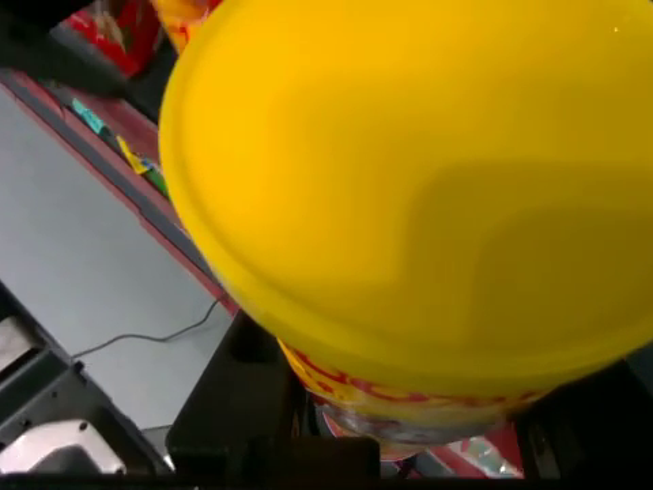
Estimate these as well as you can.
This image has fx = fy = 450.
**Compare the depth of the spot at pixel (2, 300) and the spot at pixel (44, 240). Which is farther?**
the spot at pixel (44, 240)

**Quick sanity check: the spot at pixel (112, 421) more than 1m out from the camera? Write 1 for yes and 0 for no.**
0

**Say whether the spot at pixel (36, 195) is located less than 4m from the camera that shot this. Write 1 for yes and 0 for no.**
1

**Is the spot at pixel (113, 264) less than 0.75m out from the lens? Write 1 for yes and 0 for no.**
0

